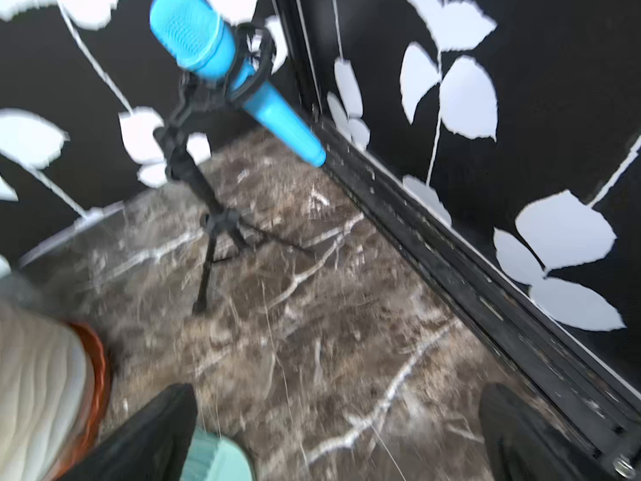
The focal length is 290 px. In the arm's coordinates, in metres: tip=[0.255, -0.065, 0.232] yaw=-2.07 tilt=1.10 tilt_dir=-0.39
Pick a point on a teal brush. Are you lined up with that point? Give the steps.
Teal brush: pixel (217, 460)
Going straight down, the gripper lands at: (382, 434)
Gap right in the picture ≈ -0.164 m
Gap up in the picture ≈ -0.021 m
Picture right, in the arm's axes = (cos(yaw), sin(yaw)) = (cos(-2.07), sin(-2.07)) = (-0.479, -0.878)
Picture up, in the arm's axes = (-sin(yaw), cos(yaw)) = (0.878, -0.479)
Move = gap right · picture right + gap up · picture up = -0.164 · (-0.479, -0.878) + (-0.021) · (0.878, -0.479) = (0.060, 0.154) m
New position = tip + move = (0.255, -0.065) + (0.060, 0.154) = (0.315, 0.089) m
Distance to move = √(0.060² + 0.154²) = 0.165 m
Lined up (within 0.02 m)? 0.165 ≥ 0.02, so no
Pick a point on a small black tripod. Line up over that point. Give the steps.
Small black tripod: pixel (205, 95)
Going straight down, the gripper lands at: (382, 434)
Gap right in the picture ≈ -0.118 m
Gap up in the picture ≈ 0.219 m
Picture right, in the arm's axes = (cos(yaw), sin(yaw)) = (cos(-2.07), sin(-2.07)) = (-0.479, -0.878)
Picture up, in the arm's axes = (-sin(yaw), cos(yaw)) = (0.878, -0.479)
Move = gap right · picture right + gap up · picture up = -0.118 · (-0.479, -0.878) + 0.219 · (0.878, -0.479) = (0.249, -0.001) m
New position = tip + move = (0.255, -0.065) + (0.249, -0.001) = (0.504, -0.066) m
Distance to move = √(0.249² + (-0.001)²) = 0.249 m
Lined up before the move (within 0.02 m)? 0.249 ≥ 0.02, so no
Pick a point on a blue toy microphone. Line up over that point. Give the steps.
Blue toy microphone: pixel (188, 27)
Going straight down, the gripper lands at: (382, 434)
Gap right in the picture ≈ -0.106 m
Gap up in the picture ≈ 0.226 m
Picture right, in the arm's axes = (cos(yaw), sin(yaw)) = (cos(-2.07), sin(-2.07)) = (-0.479, -0.878)
Picture up, in the arm's axes = (-sin(yaw), cos(yaw)) = (0.878, -0.479)
Move = gap right · picture right + gap up · picture up = -0.106 · (-0.479, -0.878) + 0.226 · (0.878, -0.479) = (0.249, -0.015) m
New position = tip + move = (0.255, -0.065) + (0.249, -0.015) = (0.504, -0.080) m
Distance to move = √(0.249² + (-0.015)²) = 0.249 m
Lined up before the move (within 0.02 m)? 0.249 ≥ 0.02, so no
